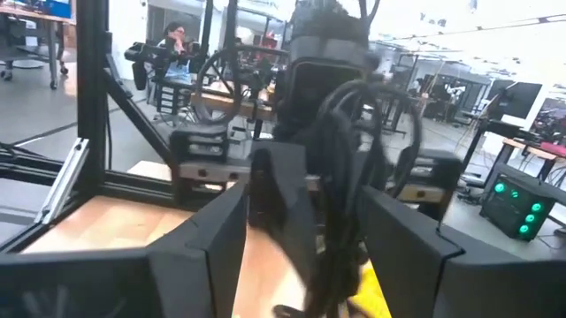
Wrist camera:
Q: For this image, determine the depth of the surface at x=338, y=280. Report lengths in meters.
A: 0.116m
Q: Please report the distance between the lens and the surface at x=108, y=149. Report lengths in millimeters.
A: 537mm
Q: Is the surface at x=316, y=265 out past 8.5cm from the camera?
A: Yes
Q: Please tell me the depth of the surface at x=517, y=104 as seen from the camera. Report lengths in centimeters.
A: 344.6cm
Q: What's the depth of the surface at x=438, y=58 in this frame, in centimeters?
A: 452.9cm
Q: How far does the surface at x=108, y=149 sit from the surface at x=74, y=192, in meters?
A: 0.092m
